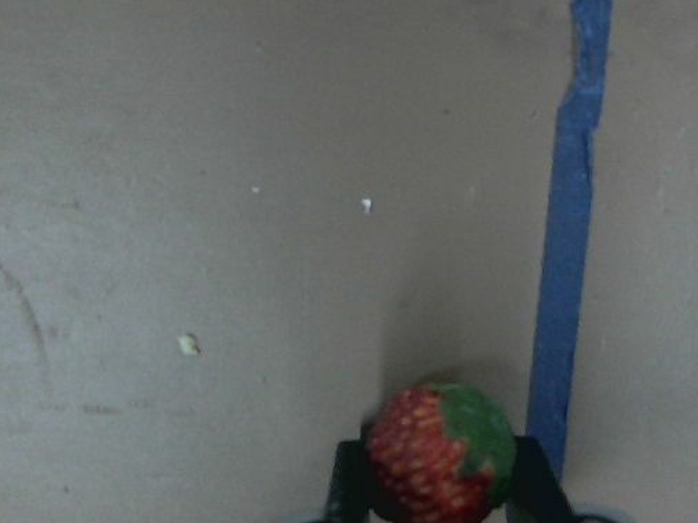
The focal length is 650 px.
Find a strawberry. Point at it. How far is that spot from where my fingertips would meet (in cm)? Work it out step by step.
Where the fingertips would meet: pixel (437, 480), depth ≈ 16.0 cm
Strawberry: pixel (440, 444), depth ≈ 13.9 cm
Ahead = object depth − fingertip depth = 13.9 − 16.0 = -2.1 cm
Right of the fingertips ≈ -0.1 cm
Down from the fingertips ≈ -1.6 cm
Distance = √(ahead² + right² + down²) = √((-2.1)² + (-0.1)² + (-1.6)²) = 2.6 cm
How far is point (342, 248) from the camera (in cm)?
15.4
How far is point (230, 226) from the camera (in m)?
0.153
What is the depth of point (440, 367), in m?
0.158
